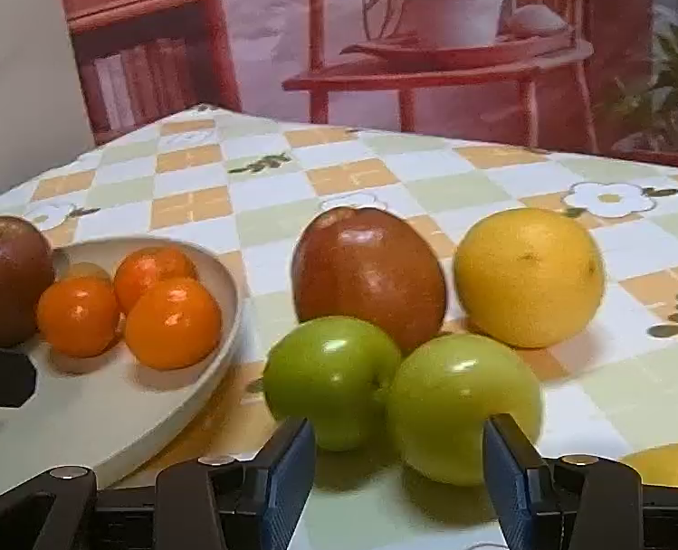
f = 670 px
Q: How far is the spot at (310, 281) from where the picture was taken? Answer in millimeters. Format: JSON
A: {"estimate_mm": 256}
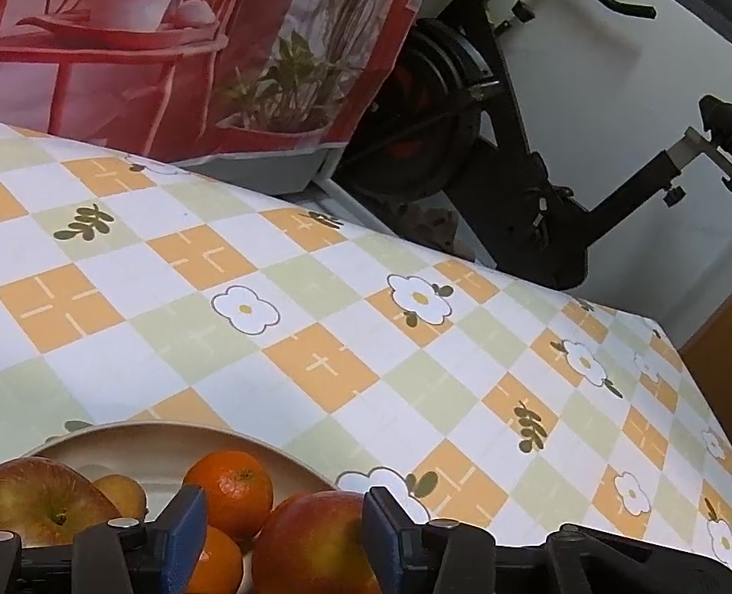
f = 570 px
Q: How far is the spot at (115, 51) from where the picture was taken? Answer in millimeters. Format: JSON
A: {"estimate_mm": 713}
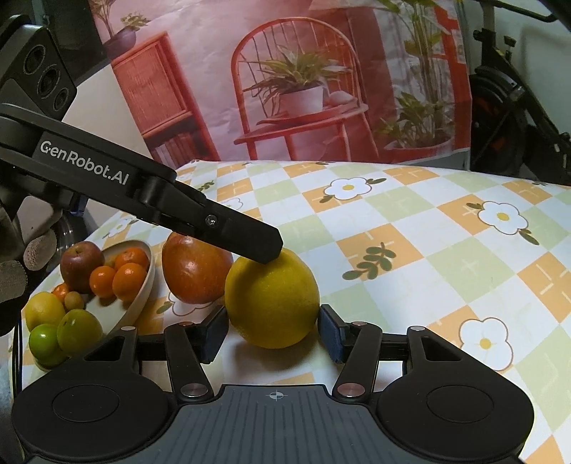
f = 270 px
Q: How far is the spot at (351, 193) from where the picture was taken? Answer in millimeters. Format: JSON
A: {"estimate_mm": 289}
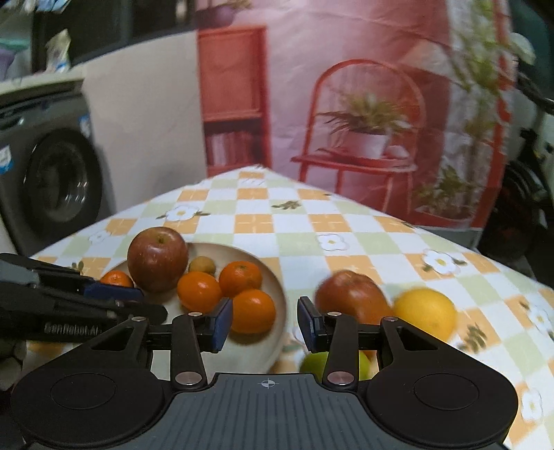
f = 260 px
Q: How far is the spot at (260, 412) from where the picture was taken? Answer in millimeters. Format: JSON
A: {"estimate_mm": 45}
